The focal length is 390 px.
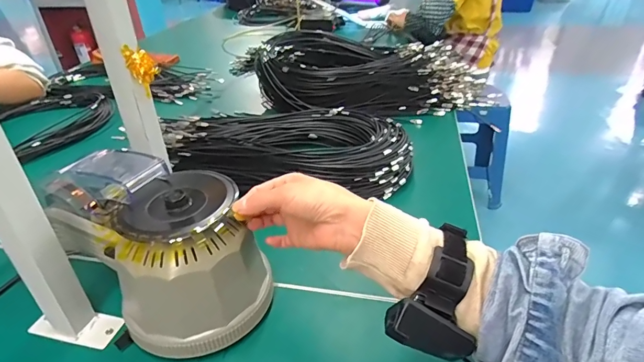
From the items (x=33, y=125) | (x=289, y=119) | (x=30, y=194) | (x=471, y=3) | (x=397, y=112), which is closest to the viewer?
(x=30, y=194)

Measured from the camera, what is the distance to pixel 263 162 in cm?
61.5

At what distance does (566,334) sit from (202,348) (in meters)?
0.322

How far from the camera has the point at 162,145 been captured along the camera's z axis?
0.527 metres

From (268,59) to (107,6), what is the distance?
0.508m

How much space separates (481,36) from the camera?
4.822 ft

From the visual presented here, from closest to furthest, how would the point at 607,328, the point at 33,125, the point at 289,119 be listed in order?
the point at 607,328
the point at 289,119
the point at 33,125

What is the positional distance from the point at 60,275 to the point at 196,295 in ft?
0.471

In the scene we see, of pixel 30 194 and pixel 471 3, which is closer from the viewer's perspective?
pixel 30 194

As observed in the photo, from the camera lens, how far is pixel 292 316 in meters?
0.441

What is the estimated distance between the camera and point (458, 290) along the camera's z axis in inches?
12.58

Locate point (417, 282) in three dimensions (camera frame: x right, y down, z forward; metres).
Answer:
(0.081, 0.086, 0.333)

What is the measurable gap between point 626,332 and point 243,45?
146.5 centimetres

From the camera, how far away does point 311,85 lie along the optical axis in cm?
88.4

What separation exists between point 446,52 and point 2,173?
2.963 feet

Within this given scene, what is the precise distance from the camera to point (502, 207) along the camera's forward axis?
1.853 m

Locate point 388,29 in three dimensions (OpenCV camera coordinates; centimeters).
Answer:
(27.8, -63.1, 163.2)

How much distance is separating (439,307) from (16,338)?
45.3cm

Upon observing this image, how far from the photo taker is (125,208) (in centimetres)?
38.8

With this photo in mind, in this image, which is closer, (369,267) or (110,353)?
(369,267)

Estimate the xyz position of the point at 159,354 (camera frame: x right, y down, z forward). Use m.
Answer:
(-0.164, 0.175, 0.395)

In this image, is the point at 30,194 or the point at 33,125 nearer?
the point at 30,194

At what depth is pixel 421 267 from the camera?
328mm
